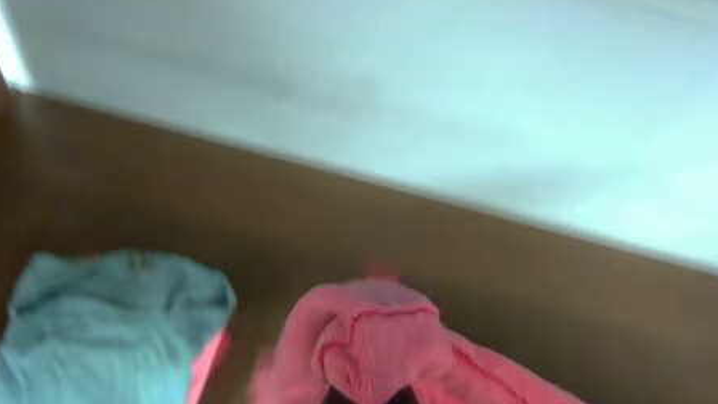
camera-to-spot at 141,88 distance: 76 centimetres.
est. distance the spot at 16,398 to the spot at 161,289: 14 centimetres.
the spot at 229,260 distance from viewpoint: 67 centimetres.
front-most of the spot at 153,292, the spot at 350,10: The spot at 153,292.
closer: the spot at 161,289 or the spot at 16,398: The spot at 16,398.
